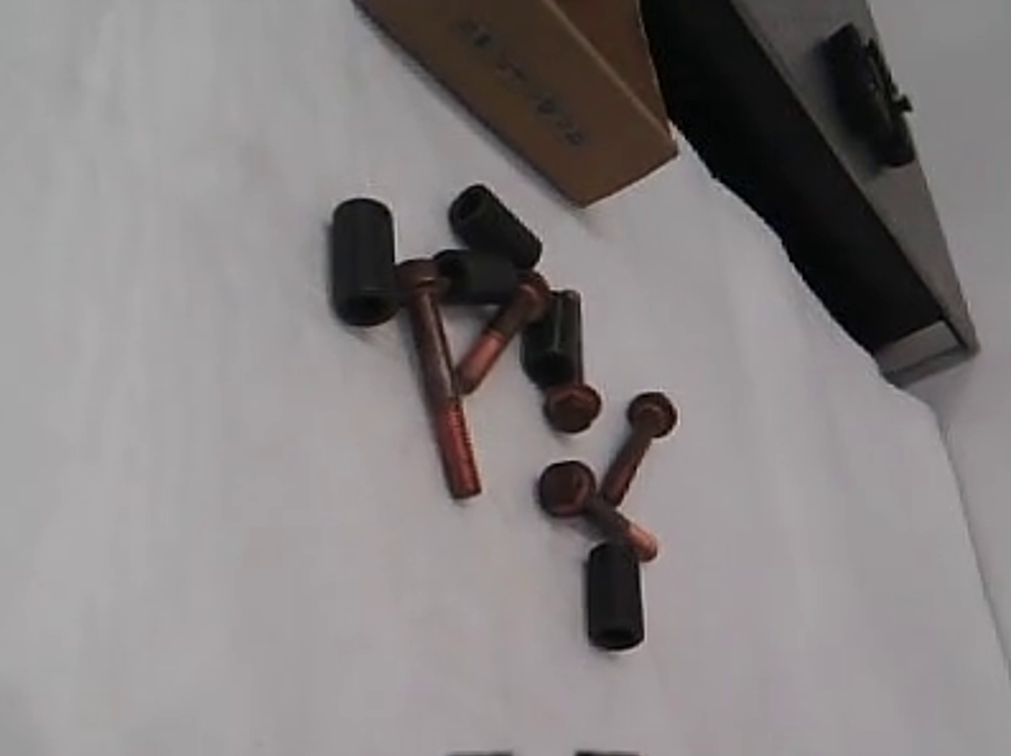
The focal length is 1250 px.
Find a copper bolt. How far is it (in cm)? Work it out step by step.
Pixel: (416, 276)
Edge pixels: (415, 259), (467, 498)
Size in pixels = √((467 − 415)² + (498 − 259)²) = 245 px
Real size ≈ 7.4 cm
Depth = focal length × real size / size in pixels = 1250 × 7.4 / 245 = 37.8 cm
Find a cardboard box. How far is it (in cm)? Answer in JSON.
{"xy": [536, 44], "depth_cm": 45.6}
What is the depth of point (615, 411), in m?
0.49
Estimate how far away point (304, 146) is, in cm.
37.6
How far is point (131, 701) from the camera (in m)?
0.25
